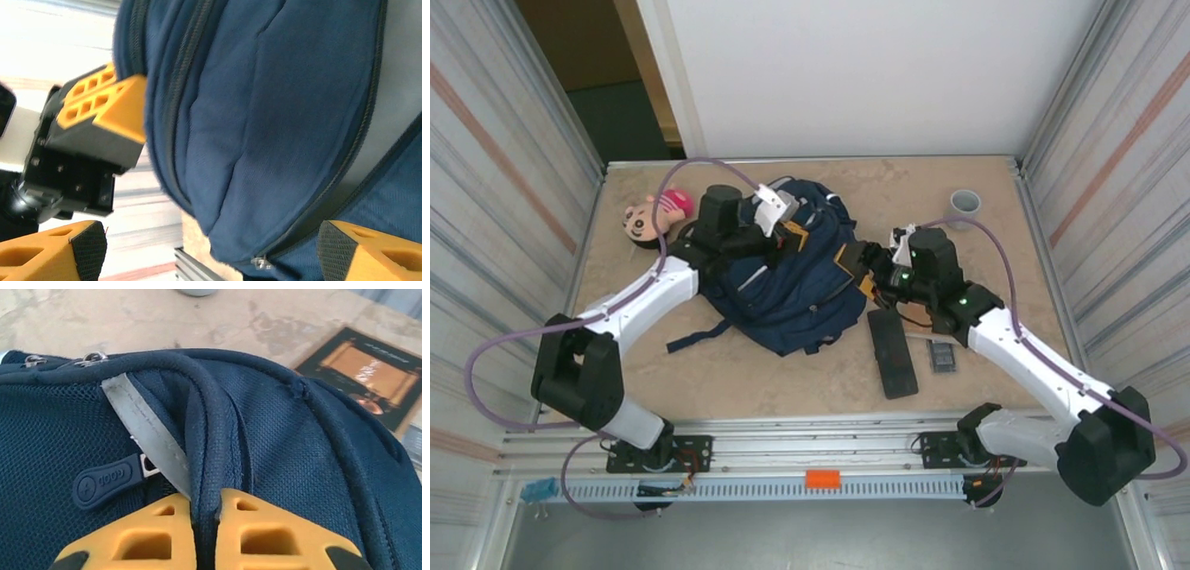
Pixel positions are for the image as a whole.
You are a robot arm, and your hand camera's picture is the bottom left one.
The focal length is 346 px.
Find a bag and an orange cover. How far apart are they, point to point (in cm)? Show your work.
Bag: at (318, 463), depth ≈ 10.2 cm
Orange cover: at (372, 378), depth ≈ 43.2 cm
Gap across the image ≈ 18.4 cm
Depth gap = 43.2 − 10.2 = 33.0 cm
Total distance = √(gap across the image² + depth gap²) = √(18.4² + 33.0²) = 37.8 cm
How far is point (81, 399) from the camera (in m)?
0.110
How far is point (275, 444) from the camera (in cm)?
10.4
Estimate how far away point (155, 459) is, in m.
0.092
